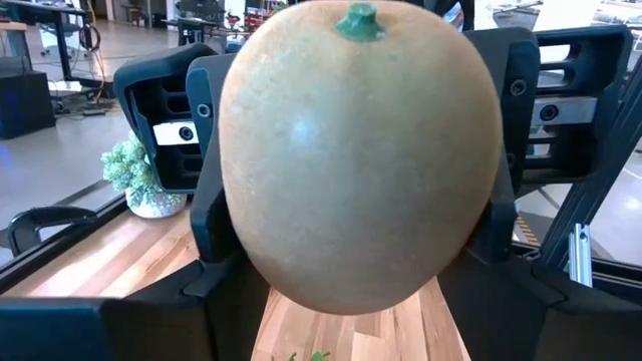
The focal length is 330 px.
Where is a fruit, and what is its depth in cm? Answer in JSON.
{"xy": [358, 150], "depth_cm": 5.7}
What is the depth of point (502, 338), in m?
0.070
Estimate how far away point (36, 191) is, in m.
2.090
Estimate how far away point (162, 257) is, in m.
0.469
